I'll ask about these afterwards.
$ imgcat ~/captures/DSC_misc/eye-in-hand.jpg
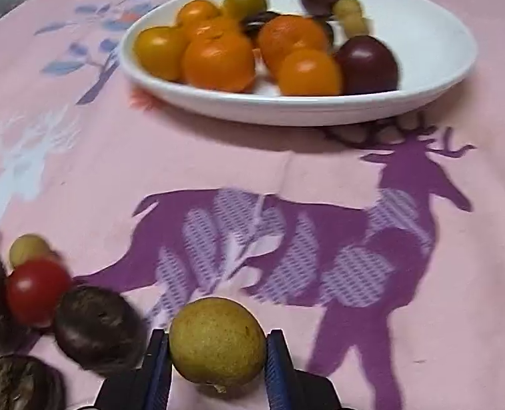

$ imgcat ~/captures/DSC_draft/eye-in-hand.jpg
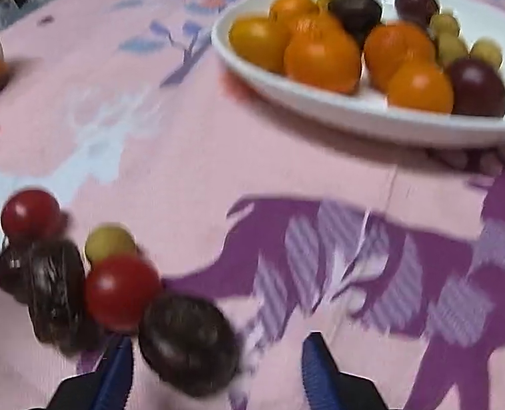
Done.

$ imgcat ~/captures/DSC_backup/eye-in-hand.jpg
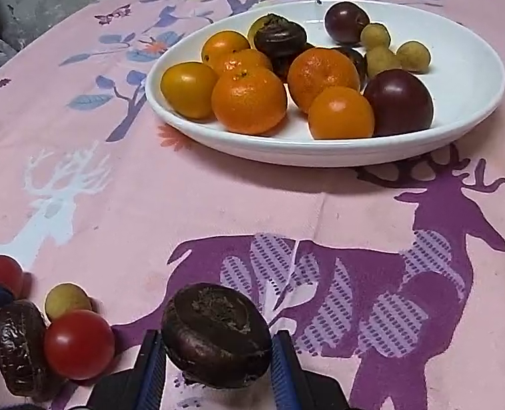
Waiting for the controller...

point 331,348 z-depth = 15 centimetres
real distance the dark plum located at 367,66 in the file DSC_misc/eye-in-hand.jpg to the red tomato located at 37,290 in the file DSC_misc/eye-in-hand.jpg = 19 centimetres
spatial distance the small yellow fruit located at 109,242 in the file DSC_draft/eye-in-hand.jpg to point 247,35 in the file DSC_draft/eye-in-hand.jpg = 15 centimetres
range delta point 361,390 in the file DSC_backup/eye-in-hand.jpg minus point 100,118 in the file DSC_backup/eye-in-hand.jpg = -19 centimetres
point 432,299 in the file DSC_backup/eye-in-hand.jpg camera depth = 16 centimetres
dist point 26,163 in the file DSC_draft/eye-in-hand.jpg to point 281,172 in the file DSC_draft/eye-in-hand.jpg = 16 centimetres
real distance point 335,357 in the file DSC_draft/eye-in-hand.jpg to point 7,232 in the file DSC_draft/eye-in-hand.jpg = 16 centimetres
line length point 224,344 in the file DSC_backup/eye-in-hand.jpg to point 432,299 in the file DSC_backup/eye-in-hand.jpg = 9 centimetres
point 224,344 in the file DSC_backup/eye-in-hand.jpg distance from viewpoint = 11 centimetres
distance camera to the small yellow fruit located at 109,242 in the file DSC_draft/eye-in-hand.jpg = 16 centimetres
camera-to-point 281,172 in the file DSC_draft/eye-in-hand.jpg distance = 20 centimetres
